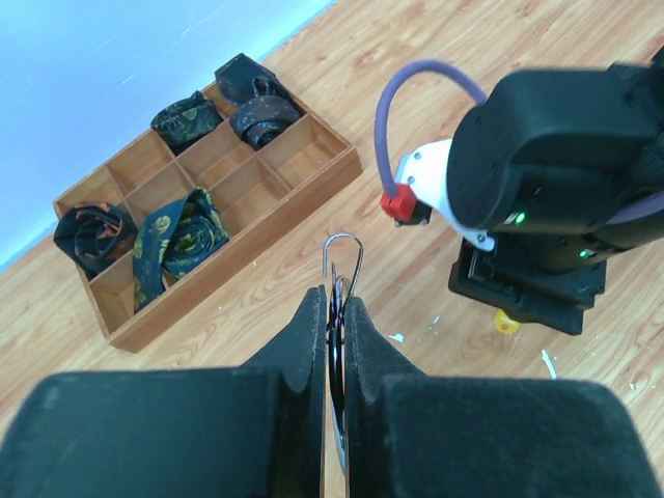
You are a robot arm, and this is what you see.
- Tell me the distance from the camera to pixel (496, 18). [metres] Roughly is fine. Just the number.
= 0.56
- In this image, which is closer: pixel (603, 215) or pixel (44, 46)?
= pixel (603, 215)
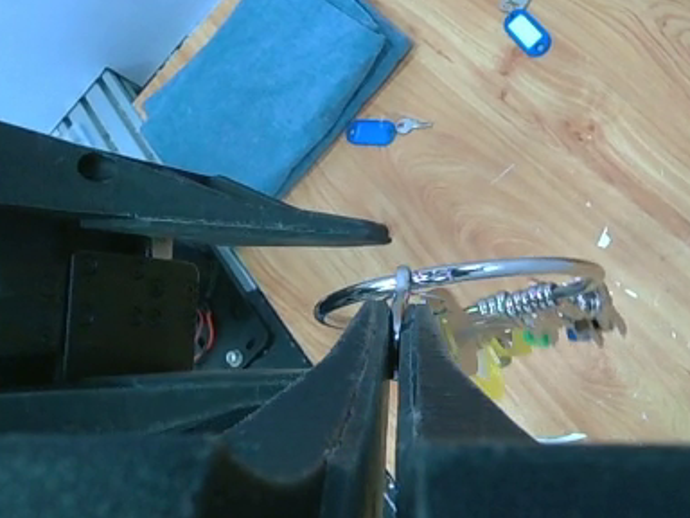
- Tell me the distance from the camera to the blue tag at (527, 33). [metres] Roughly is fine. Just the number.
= 0.53
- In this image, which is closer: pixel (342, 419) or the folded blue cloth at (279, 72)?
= pixel (342, 419)
